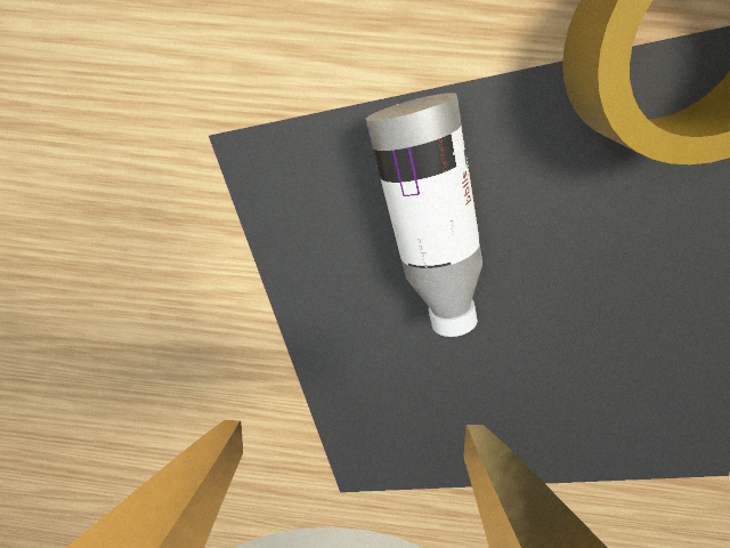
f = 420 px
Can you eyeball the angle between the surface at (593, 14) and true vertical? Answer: 0°
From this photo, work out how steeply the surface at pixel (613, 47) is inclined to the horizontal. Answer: 0°
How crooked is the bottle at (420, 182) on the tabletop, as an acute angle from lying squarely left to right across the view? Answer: 75°
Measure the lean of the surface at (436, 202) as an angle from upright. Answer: 81°
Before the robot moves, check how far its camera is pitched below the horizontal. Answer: 60°
